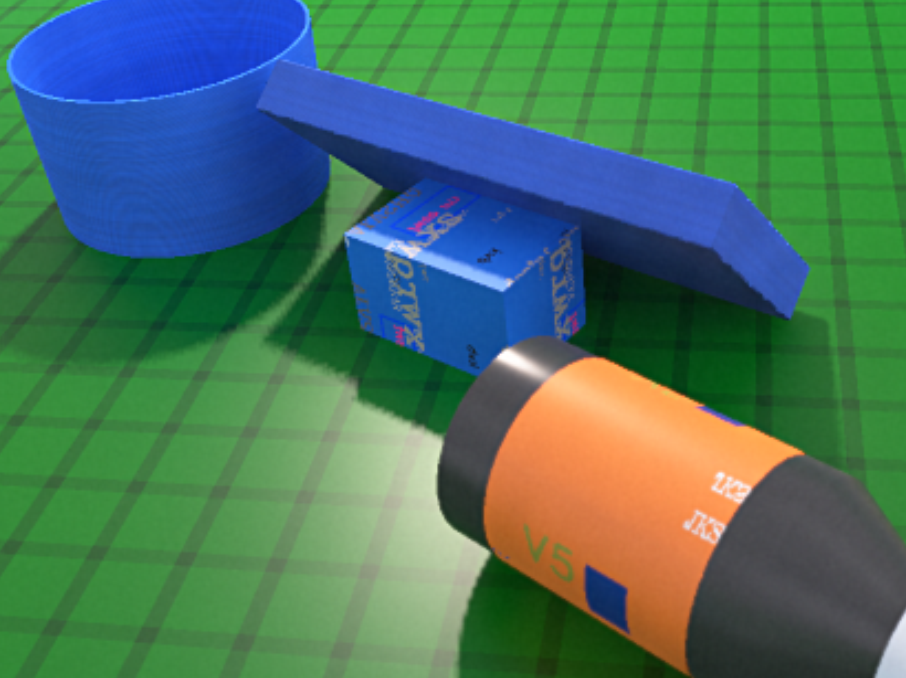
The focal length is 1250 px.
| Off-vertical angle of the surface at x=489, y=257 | 90 degrees |
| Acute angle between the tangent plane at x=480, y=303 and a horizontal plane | 90 degrees |
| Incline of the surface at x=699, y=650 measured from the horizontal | 87 degrees |
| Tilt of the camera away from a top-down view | 53 degrees |
